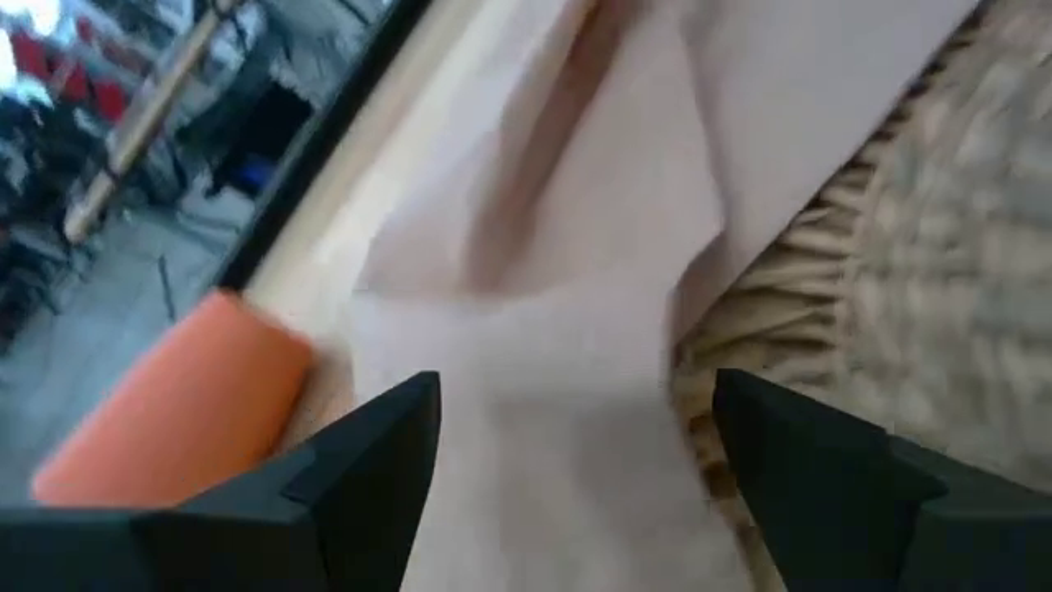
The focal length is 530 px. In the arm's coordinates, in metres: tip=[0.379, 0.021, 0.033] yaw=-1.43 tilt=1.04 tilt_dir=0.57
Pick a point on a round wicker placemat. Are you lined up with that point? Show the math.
Round wicker placemat: pixel (885, 314)
Where the gripper would land if lowered straight down: (653, 438)
Offset right in the image ≈ 0.057 m
Offset up in the image ≈ 0.015 m
Image right, in the arm's axes = (cos(yaw), sin(yaw)) = (cos(-1.43), sin(-1.43)) = (0.140, -0.990)
Image up, in the arm's axes = (-sin(yaw), cos(yaw)) = (0.990, 0.140)
Move = offset right × image right + offset up × image up = 0.057 × (0.140, -0.990) + 0.015 × (0.990, 0.140) = (0.023, -0.054) m
New position = tip + move = (0.379, 0.021) + (0.023, -0.054) = (0.402, -0.033) m
Length of the move = √(0.023² + (-0.054)²) = 0.059 m
Lined up (within 0.02 m)? 0.059 ≥ 0.02, so no
